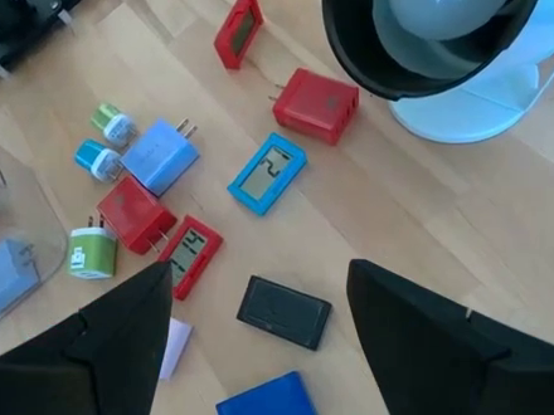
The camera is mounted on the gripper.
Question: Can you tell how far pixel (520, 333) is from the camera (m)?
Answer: 0.071 metres.

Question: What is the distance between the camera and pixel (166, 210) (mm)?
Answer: 344 millimetres.

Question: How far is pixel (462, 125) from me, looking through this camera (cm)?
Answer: 32.4 centimetres.

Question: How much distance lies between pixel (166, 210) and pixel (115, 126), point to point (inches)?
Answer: 4.1 inches.

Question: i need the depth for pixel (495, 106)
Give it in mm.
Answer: 323 millimetres.

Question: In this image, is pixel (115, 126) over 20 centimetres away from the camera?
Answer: Yes.

